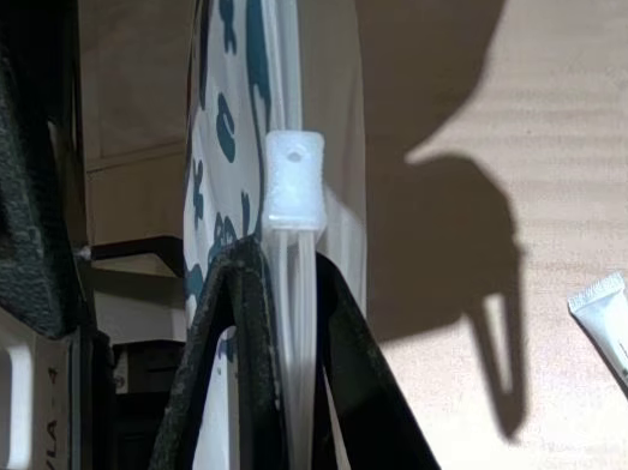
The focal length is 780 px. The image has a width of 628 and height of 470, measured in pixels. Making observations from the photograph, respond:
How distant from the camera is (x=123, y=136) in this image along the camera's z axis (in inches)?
49.40

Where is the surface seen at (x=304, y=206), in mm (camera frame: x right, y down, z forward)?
(-1, -3, 84)

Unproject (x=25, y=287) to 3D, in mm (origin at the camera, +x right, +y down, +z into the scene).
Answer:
(-31, 5, 80)

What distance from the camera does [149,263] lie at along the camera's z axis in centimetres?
92.0

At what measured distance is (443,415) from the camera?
0.278m

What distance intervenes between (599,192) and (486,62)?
69 mm

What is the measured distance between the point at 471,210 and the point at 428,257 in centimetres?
2.4

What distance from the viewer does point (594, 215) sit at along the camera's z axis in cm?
29.9

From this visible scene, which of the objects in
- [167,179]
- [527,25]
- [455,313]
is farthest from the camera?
[167,179]

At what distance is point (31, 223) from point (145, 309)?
31.86 inches

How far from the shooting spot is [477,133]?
12.49 inches

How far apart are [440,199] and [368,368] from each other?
219 millimetres

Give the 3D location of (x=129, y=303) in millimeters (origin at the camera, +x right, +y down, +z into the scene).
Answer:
(-213, 78, 870)

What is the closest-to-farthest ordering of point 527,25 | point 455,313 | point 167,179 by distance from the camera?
point 455,313
point 527,25
point 167,179

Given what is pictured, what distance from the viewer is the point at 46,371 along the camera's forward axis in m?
0.387

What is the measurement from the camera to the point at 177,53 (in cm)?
130.7

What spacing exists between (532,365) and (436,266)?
0.160 feet

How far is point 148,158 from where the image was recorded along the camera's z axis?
4.025 ft

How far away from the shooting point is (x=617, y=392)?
0.899 ft

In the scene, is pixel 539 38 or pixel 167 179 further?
pixel 167 179

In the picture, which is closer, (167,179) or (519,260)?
(519,260)

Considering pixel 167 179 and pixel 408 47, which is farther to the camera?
pixel 167 179
